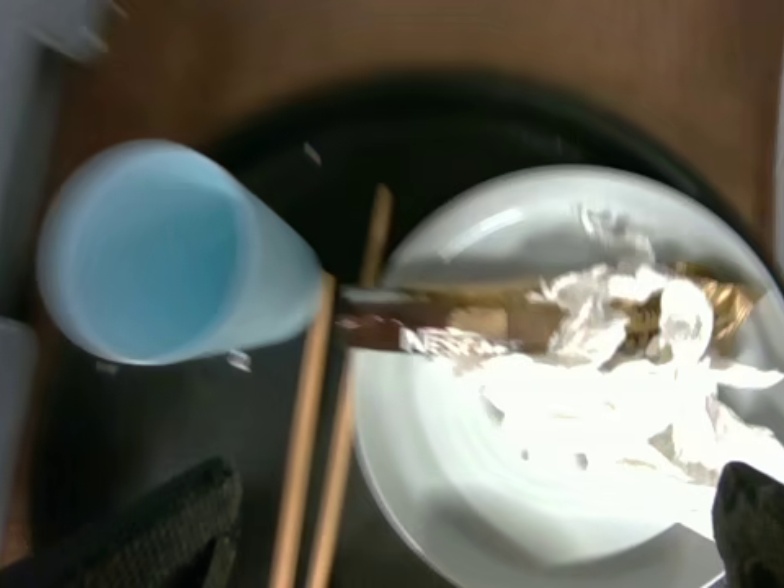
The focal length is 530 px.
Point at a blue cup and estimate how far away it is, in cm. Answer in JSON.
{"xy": [182, 275], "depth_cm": 24.4}
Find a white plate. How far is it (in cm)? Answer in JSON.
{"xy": [508, 525], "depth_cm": 23.9}
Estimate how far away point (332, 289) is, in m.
0.266
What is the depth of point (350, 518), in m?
0.250
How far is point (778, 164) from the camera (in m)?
0.249
